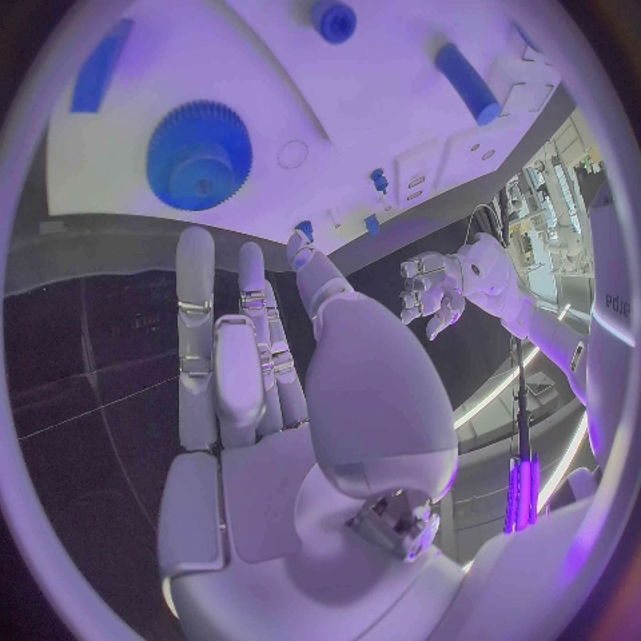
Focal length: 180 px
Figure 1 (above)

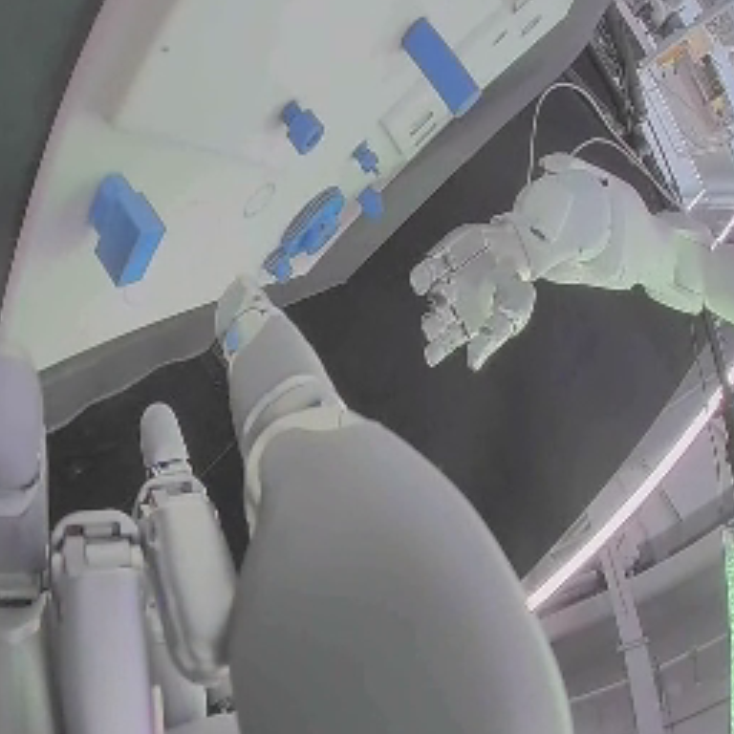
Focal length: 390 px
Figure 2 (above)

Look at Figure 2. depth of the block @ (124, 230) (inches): 4.1
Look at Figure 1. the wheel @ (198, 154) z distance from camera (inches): 2.4
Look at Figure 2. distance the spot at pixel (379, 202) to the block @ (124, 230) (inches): 12.4
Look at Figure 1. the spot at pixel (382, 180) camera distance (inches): 6.2
